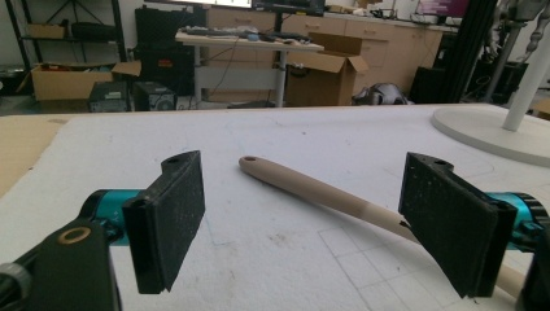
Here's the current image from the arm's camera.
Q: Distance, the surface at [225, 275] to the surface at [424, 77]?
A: ~3.24m
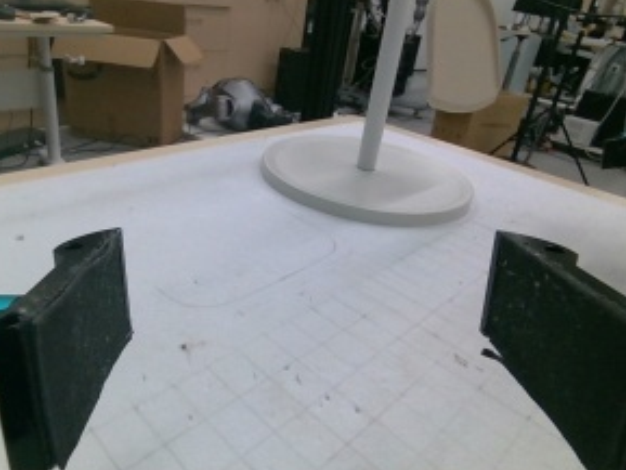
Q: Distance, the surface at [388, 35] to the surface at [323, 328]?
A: ~0.28m
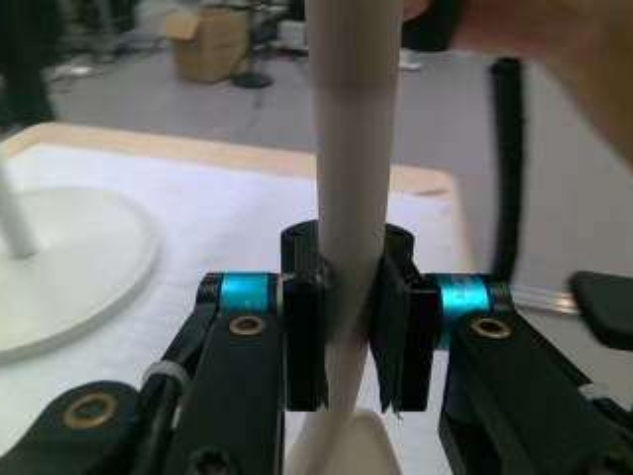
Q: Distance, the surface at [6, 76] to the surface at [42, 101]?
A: ~0.10m
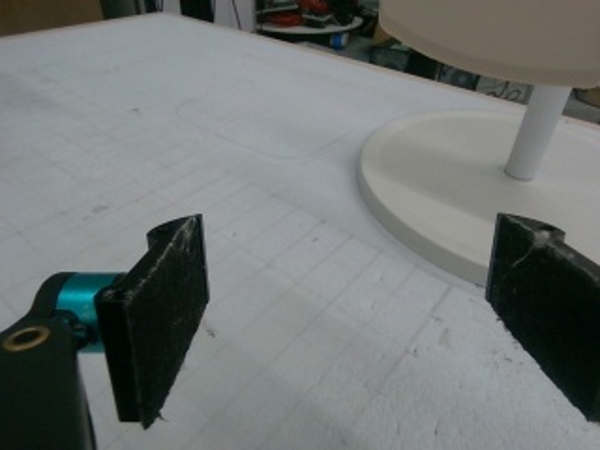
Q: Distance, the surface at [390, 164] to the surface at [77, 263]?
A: ~0.19m
